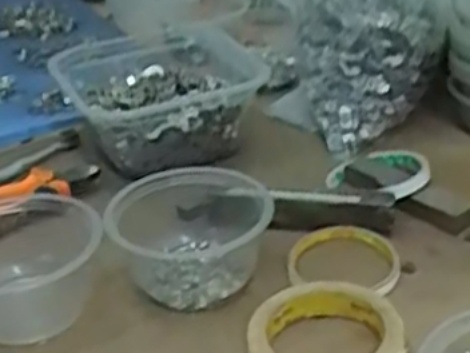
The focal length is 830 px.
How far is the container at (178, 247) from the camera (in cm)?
61.0
